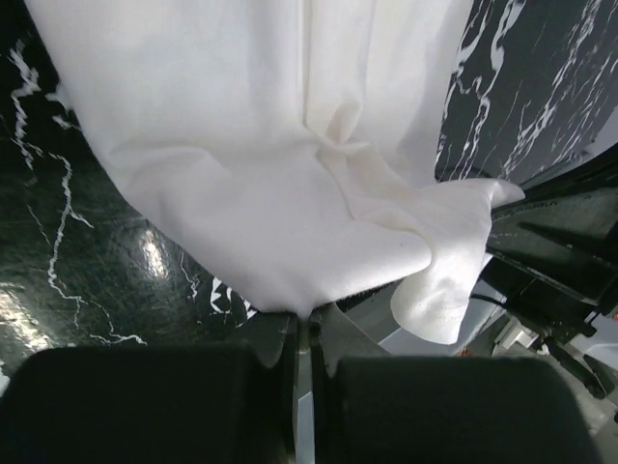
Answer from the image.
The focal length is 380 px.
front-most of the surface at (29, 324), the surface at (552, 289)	The surface at (29, 324).
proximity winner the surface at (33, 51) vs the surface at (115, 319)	The surface at (33, 51).
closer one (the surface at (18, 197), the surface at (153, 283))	The surface at (18, 197).
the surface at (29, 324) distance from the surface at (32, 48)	11.2 centimeters.
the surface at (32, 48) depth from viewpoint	10.7 centimeters.
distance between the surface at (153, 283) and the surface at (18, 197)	7.5 centimeters.
